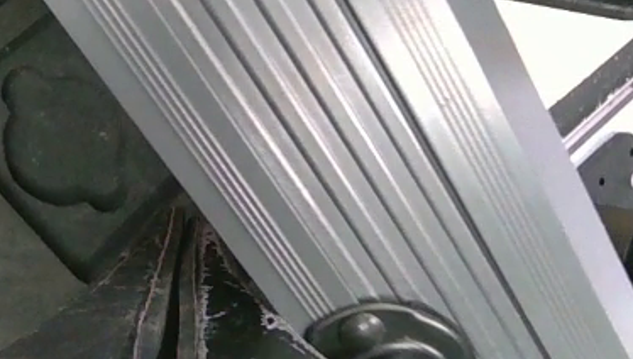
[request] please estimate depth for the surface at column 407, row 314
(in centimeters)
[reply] 10.0 centimeters.
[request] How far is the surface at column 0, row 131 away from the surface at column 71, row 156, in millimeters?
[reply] 31 millimeters.
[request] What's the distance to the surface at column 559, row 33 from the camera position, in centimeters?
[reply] 51.5 centimeters.
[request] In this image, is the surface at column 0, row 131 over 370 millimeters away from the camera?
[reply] Nope.
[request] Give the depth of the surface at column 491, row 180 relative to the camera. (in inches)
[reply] 3.8 inches.
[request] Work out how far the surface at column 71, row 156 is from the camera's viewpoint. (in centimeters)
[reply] 28.1 centimeters.
